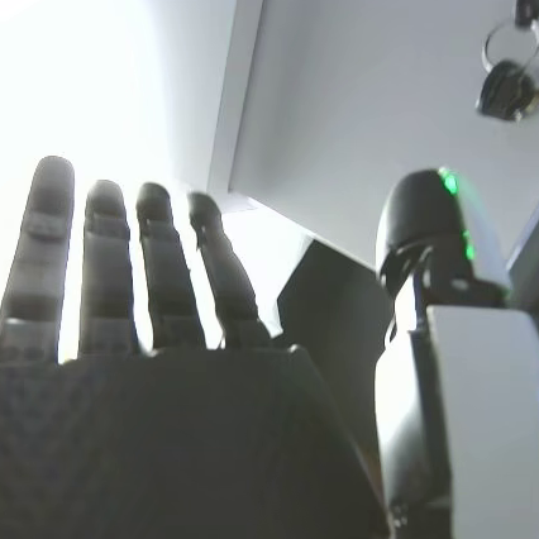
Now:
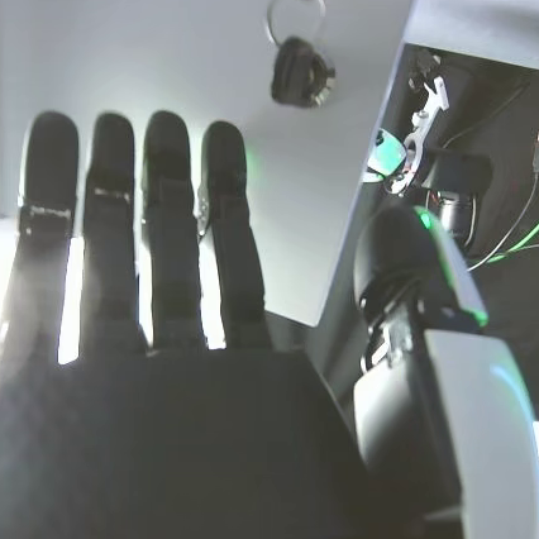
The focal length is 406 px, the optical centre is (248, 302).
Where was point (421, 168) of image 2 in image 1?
out of view
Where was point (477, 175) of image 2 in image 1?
out of view
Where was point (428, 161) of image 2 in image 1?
out of view
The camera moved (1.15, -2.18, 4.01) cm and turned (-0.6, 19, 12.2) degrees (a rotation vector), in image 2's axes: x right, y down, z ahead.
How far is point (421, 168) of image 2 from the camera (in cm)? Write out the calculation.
Same point in image 1: out of view, so can't triangulate
Depth by eye ~ 49.9 cm
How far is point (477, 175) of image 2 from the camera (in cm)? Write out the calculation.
Same point in image 1: out of view, so can't triangulate
Depth by eye ~ 50.1 cm
